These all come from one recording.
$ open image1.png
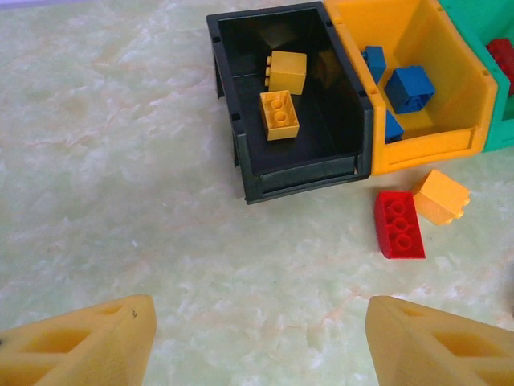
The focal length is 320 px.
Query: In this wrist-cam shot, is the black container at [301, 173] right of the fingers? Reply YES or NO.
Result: YES
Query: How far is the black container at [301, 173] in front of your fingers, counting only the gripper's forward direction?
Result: 18.7cm
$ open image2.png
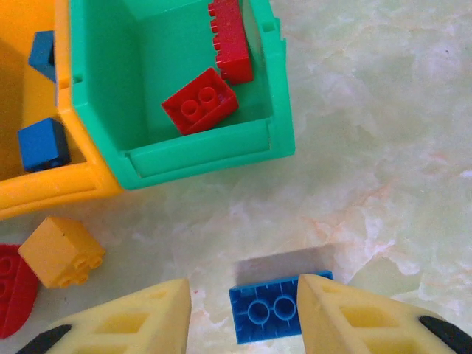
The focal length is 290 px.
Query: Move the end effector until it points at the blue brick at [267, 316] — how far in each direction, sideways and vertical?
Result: right 1.6cm and down 7.7cm
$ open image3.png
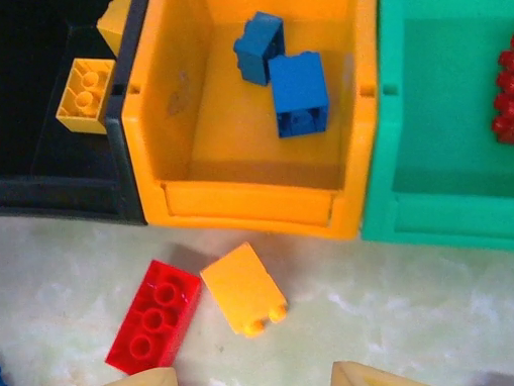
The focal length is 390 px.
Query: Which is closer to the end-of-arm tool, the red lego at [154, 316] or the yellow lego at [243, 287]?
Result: the yellow lego
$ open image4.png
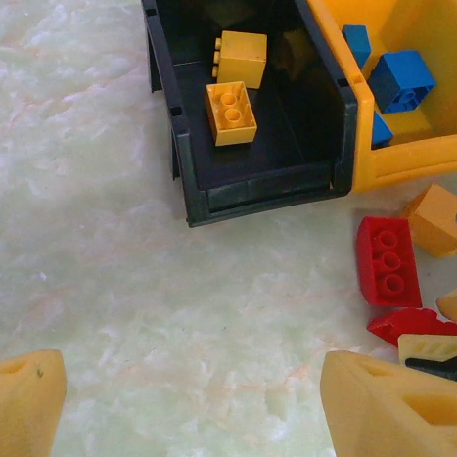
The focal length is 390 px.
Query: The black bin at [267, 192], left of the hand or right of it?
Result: right
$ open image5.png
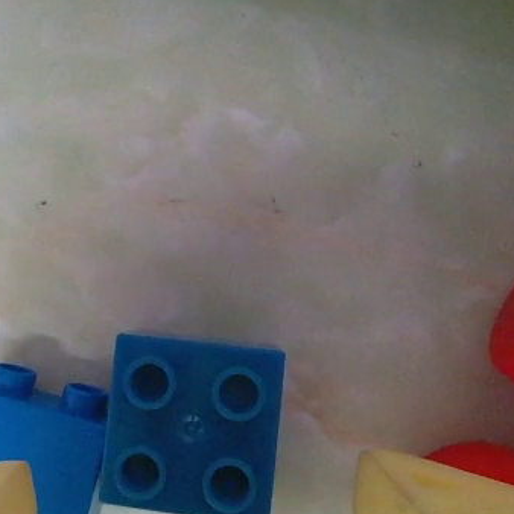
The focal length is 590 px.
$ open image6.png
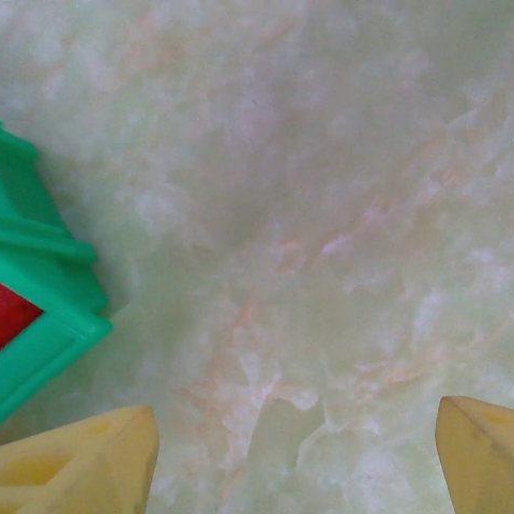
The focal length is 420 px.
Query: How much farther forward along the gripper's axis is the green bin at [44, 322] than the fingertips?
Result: 10.1cm
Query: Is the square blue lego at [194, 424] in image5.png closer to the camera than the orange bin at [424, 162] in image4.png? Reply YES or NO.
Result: YES
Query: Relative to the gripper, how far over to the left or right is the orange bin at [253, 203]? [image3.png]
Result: right 0.2cm
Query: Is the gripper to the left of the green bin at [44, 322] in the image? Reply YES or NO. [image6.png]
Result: NO
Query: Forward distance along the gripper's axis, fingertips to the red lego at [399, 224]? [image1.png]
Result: 17.4cm
